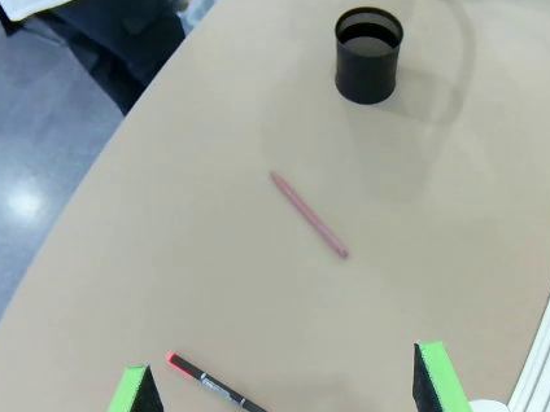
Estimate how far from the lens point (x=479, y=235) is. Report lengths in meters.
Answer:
approx. 0.526 metres
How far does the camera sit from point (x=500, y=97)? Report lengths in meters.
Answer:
approx. 0.590 metres
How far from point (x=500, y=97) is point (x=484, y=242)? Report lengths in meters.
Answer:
approx. 0.216 metres
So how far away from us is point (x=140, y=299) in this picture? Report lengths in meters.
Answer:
approx. 0.547 metres
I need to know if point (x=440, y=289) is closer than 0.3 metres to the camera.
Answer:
no
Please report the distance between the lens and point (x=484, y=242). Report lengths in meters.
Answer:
approx. 0.521 metres
